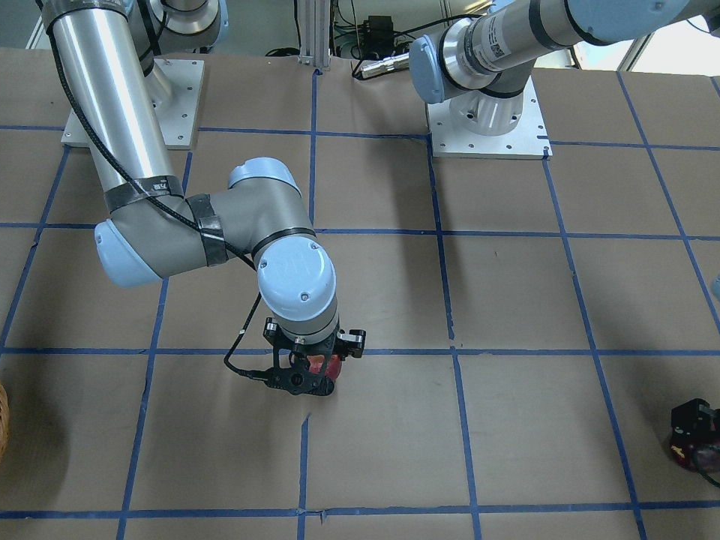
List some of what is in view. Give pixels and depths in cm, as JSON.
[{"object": "silver cable connector", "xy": [383, 66], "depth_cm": 117.1}, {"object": "aluminium frame post", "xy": [314, 14], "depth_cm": 108.9}, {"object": "black power adapter", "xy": [377, 34], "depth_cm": 223.6}]
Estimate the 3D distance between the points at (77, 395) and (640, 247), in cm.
101.3
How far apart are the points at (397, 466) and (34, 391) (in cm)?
56.3
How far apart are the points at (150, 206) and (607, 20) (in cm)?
52.5
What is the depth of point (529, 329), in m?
0.895
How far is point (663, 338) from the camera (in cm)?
89.8
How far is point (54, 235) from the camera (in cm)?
94.0
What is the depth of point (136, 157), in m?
0.539
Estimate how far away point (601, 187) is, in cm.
105.4
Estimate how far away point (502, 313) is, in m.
0.905
